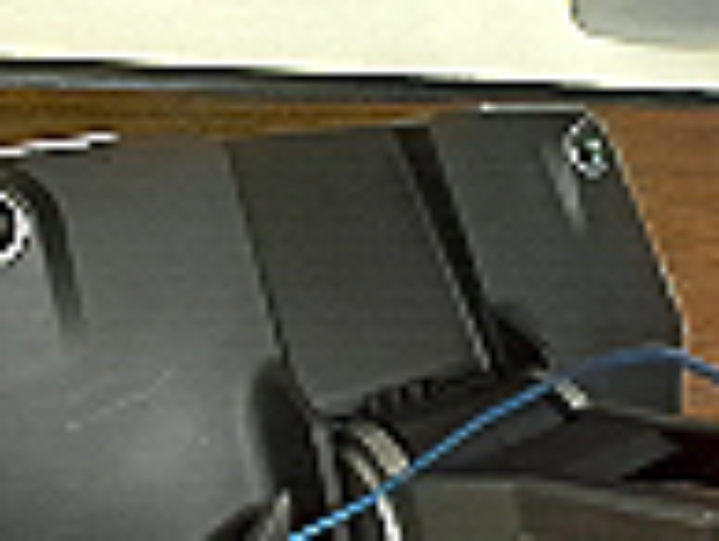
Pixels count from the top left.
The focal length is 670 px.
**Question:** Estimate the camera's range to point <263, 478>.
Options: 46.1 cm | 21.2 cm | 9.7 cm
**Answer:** 46.1 cm

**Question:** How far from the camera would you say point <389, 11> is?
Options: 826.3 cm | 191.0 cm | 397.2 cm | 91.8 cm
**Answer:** 91.8 cm

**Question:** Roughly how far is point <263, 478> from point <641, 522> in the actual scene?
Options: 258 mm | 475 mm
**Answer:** 258 mm

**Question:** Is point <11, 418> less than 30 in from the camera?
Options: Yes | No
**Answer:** Yes

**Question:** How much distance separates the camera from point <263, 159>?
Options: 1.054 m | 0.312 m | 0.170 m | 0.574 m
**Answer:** 0.574 m

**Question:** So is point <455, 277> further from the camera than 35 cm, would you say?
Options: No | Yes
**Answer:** Yes

